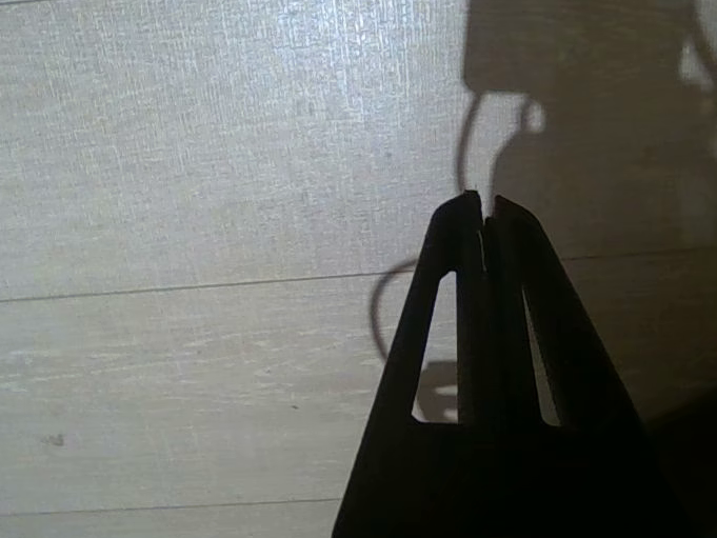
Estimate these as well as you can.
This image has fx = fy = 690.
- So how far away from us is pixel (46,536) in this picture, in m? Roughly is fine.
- Depth: 0.62 m.
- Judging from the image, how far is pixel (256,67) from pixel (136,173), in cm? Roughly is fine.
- It comes to 11 cm.
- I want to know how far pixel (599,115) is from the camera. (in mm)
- Roughly 412 mm.
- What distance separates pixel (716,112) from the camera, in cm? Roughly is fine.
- It's roughly 40 cm from the lens.
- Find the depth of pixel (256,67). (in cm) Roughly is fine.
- It's roughly 42 cm from the lens.
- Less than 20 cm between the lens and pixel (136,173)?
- no
